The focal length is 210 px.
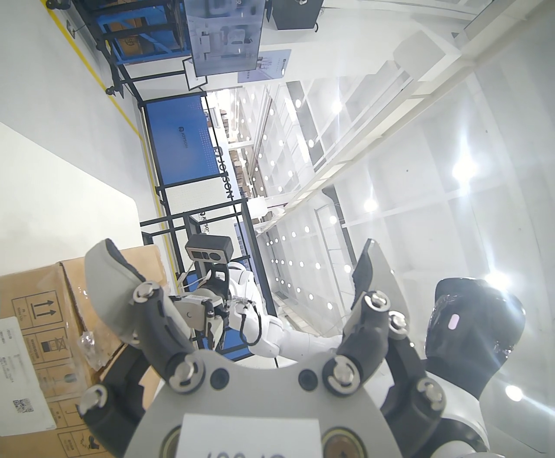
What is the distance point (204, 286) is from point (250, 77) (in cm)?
393.0

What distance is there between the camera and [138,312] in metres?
0.069

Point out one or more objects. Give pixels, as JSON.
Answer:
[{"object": "white label", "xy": [21, 360]}]

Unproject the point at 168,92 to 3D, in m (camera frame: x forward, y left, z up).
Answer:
(3.123, 1.516, 2.184)

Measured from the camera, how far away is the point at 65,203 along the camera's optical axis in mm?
431

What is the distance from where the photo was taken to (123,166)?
7.265ft

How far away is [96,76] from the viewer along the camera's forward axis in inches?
76.77

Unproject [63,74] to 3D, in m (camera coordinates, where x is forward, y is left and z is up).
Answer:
(1.397, 1.528, 1.191)

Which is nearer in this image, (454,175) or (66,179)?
(66,179)

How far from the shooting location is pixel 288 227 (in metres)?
6.974

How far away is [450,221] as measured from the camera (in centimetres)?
405.9

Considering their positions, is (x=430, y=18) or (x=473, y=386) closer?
(x=473, y=386)

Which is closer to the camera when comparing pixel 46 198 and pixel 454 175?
pixel 46 198

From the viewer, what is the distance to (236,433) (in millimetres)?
45

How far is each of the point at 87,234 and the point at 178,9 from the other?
2429 mm

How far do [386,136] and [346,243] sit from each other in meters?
2.923

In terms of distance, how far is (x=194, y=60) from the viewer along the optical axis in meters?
2.278

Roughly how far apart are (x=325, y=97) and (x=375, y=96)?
4.314 feet
